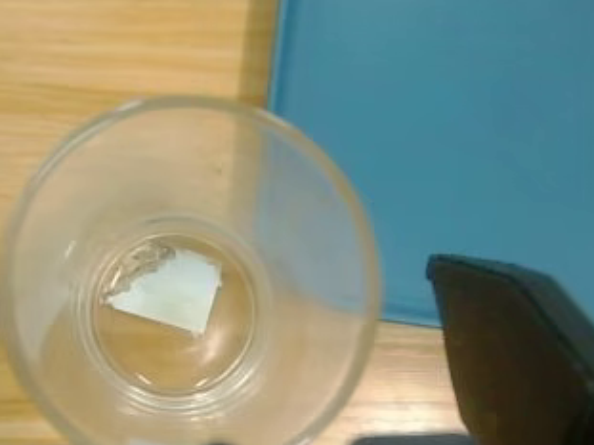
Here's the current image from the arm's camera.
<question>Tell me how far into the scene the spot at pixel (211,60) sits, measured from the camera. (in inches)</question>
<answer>8.0 in</answer>
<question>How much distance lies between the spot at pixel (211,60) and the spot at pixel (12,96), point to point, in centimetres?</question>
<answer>6.7 cm</answer>
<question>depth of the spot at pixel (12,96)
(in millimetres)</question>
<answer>183 mm</answer>
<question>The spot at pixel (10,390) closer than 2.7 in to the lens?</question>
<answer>no</answer>
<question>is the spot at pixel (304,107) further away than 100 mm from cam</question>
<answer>yes</answer>
